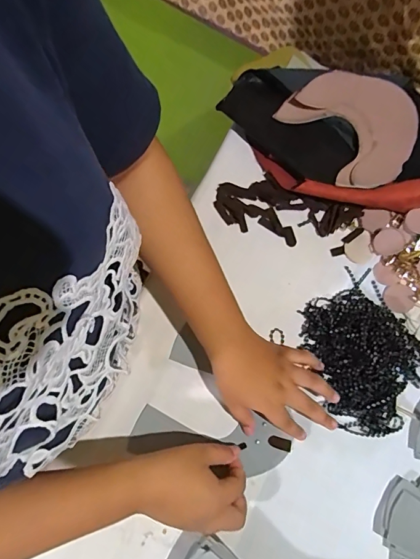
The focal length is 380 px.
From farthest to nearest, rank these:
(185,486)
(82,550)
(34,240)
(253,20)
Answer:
(253,20)
(82,550)
(185,486)
(34,240)

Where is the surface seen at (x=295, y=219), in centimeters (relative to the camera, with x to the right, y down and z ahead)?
(11.1, -7.9, 49.7)

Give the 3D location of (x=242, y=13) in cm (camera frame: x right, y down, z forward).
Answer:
(5.7, -45.8, 65.0)

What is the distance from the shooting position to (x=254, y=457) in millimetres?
423

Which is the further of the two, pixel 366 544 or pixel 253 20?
pixel 253 20

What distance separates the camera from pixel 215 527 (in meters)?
0.367

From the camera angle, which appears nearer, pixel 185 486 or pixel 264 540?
pixel 185 486

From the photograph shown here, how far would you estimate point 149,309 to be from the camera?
17.91 inches

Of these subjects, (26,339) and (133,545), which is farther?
(133,545)

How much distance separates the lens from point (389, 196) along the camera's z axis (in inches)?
18.01

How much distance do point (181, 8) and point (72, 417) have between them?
28.51 inches

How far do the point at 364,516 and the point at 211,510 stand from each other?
6.98 inches

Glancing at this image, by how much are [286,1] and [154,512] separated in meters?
0.682

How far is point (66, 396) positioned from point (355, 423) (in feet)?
1.044

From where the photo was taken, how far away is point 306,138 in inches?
19.87

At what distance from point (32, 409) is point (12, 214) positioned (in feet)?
0.429

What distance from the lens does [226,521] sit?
1.209ft

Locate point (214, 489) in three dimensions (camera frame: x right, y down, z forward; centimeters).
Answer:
(0.4, 19.4, 35.9)

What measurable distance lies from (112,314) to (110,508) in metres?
0.182

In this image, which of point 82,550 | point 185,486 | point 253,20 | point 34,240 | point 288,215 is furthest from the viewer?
point 253,20

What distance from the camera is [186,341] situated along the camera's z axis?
45.1 centimetres

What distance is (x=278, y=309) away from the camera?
46.6 cm

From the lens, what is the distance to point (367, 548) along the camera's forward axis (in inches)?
15.90
